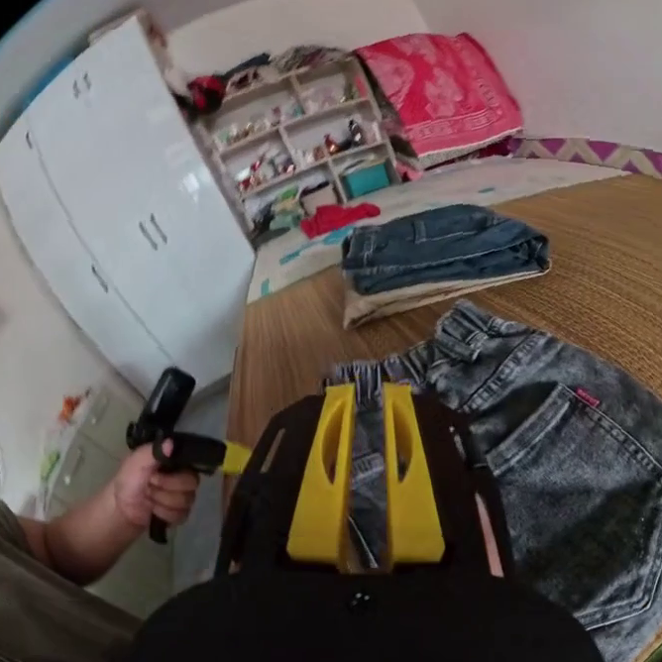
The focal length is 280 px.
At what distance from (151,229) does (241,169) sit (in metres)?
1.028

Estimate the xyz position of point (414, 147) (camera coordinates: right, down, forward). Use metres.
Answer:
(0.615, -1.528, 2.010)

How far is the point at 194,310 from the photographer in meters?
1.998

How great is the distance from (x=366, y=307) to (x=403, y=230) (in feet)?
0.807

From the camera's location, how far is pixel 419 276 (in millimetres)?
568

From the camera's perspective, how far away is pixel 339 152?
2337 mm

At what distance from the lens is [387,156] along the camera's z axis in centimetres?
234.7

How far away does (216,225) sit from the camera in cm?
184.7

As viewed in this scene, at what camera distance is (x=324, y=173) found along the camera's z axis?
2.452 m

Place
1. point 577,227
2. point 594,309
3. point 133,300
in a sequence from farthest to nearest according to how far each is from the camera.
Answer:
1. point 133,300
2. point 577,227
3. point 594,309

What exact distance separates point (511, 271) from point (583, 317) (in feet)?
0.594

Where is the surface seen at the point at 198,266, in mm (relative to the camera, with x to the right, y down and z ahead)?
(-938, -483, 1903)

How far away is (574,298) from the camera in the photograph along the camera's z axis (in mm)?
422

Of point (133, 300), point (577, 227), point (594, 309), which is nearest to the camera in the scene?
point (594, 309)

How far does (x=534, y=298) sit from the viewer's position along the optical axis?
465 millimetres

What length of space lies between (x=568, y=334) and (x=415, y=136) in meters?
2.277

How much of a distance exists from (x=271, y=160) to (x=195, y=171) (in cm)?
88.4

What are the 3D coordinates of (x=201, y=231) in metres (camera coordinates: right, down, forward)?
(-0.899, -0.711, 1.835)

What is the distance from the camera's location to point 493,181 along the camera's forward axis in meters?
1.392

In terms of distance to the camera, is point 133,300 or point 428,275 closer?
point 428,275

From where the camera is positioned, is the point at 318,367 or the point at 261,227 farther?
the point at 261,227

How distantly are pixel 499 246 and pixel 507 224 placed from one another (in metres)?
0.077

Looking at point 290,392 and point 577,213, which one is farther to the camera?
point 577,213
